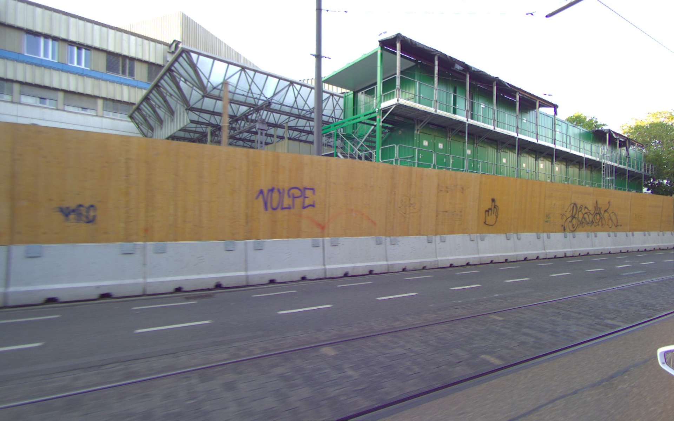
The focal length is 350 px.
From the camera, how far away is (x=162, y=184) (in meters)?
7.02

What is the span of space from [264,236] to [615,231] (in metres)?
18.4

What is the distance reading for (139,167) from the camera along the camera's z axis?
6.78 meters

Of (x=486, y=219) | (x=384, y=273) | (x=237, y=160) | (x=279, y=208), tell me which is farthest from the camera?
(x=486, y=219)

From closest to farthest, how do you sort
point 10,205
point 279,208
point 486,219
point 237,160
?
point 10,205, point 237,160, point 279,208, point 486,219

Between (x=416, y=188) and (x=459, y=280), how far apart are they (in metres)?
3.16

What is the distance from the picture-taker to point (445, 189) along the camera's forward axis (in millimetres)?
11099

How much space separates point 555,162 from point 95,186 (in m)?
28.5

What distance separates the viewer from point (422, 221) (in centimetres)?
1073

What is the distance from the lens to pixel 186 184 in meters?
7.22

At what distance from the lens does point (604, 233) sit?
16.9m

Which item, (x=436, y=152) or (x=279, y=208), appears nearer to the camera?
(x=279, y=208)

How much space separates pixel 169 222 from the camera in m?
7.13

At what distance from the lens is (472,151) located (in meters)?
19.6

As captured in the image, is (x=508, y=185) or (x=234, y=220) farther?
(x=508, y=185)

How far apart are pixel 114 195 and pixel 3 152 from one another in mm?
1702

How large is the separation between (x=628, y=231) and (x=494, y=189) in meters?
11.6

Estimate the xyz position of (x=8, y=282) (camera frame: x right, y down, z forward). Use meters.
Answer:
(-5.57, 1.13, 5.81)

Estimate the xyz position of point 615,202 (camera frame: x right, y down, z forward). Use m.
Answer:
(13.98, -0.50, 17.47)

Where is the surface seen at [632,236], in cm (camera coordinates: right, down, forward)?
(1567, 121, 1851)

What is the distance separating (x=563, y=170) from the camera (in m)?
26.8

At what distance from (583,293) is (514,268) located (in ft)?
10.7

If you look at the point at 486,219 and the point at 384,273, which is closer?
the point at 384,273
